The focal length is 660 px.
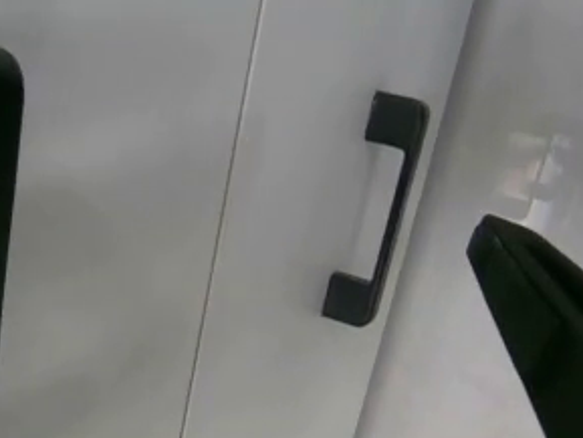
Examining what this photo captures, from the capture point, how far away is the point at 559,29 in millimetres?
464

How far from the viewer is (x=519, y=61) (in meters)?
0.475

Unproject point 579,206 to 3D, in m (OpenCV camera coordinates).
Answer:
(0.180, -0.006, 0.463)

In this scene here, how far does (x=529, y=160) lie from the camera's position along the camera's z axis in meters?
0.475

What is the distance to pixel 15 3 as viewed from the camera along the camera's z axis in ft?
0.402

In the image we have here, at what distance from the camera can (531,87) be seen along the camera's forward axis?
0.473 m

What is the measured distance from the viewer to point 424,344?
1.685ft

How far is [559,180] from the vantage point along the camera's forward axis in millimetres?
468

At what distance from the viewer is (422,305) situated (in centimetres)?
51.3

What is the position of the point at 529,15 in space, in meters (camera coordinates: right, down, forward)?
(0.149, -0.128, 0.472)

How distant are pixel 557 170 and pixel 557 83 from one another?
5.5 cm

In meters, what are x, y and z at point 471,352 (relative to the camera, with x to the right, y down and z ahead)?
(0.127, 0.097, 0.499)

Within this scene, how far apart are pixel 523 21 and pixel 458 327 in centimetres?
20.9

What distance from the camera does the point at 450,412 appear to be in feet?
1.666
